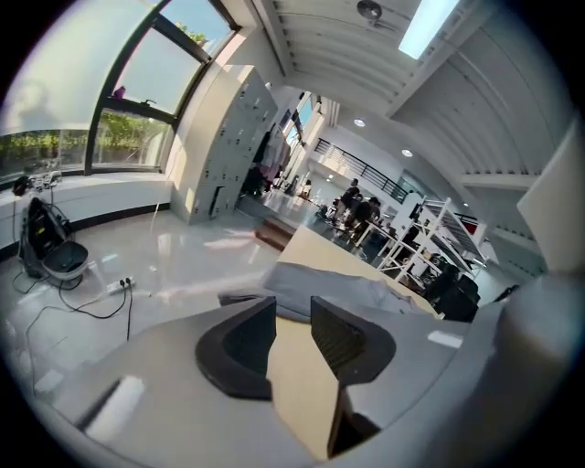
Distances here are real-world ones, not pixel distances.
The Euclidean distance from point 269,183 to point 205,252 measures 8.0 feet.
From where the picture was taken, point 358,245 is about 11.6 feet away.
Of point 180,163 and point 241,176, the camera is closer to point 180,163.
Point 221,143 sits 4.0 feet from the camera.
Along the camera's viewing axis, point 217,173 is 4.6 feet out.
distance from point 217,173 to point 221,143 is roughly 1.1 feet
